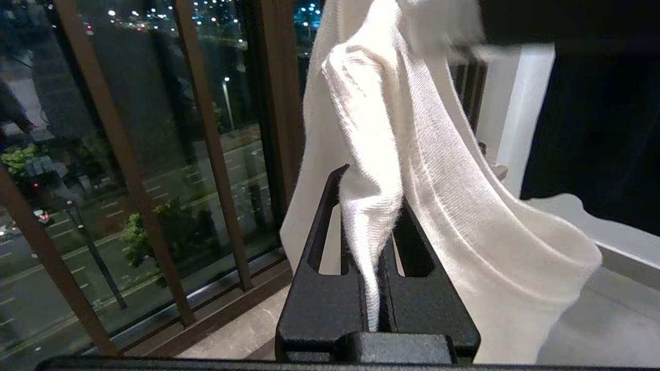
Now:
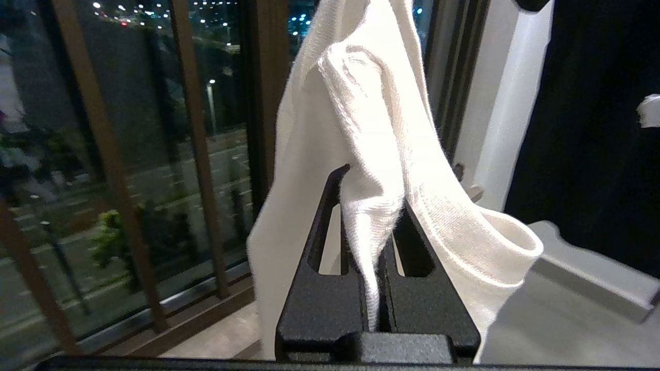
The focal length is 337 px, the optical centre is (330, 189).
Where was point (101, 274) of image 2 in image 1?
[136, 273]
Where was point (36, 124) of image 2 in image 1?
[62, 132]
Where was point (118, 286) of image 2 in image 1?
[151, 282]
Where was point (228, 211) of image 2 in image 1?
[251, 206]
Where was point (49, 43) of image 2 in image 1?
[68, 53]
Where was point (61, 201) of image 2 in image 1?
[92, 204]
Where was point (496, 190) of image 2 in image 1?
[517, 169]
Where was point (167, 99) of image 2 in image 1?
[181, 99]
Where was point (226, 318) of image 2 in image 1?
[253, 311]
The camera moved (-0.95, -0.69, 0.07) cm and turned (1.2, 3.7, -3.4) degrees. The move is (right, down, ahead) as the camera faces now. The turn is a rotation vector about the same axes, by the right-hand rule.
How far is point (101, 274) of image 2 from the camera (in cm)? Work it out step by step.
Match in image 1: (136, 273)
Lens distortion: small
With the camera's turn undone = (136, 273) rotated by (-1.2, -3.7, 3.4) degrees = (100, 271)
Shift in y = 271 - 274 = -3 px, too small to triangulate
Estimated depth: about 57.2 cm
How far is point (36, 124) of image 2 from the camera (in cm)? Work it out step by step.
Match in image 1: (62, 132)
Lens distortion: small
With the camera's turn undone = (62, 132) rotated by (-1.2, -3.7, 3.4) degrees = (30, 119)
Shift in x = 30 - 36 = -6 px, too small to triangulate
Estimated depth: about 44.7 cm
